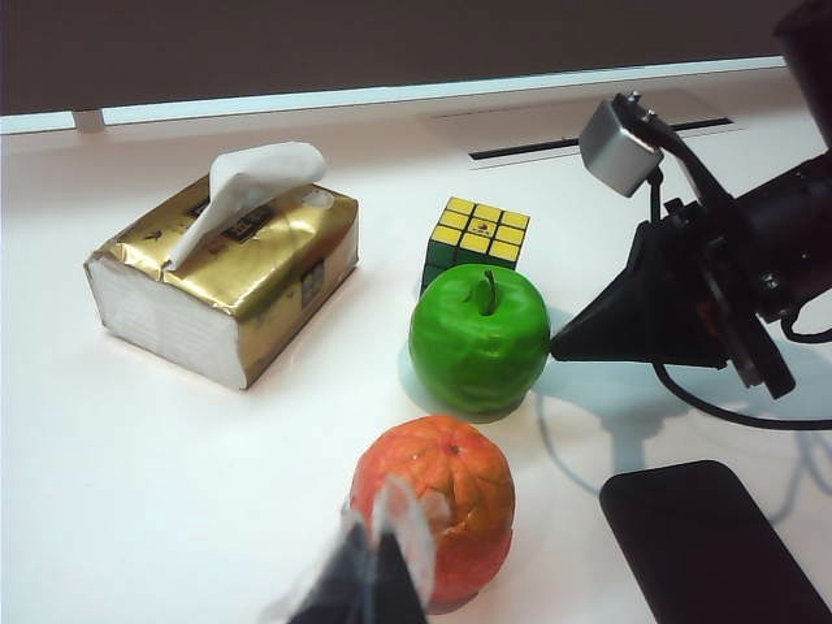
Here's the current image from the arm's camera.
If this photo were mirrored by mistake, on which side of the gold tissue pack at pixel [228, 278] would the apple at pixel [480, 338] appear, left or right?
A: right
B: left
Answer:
B
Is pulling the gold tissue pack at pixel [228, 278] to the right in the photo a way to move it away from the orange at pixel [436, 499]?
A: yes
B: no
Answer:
B
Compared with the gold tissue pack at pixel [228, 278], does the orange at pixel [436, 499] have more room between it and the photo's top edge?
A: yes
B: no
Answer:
A
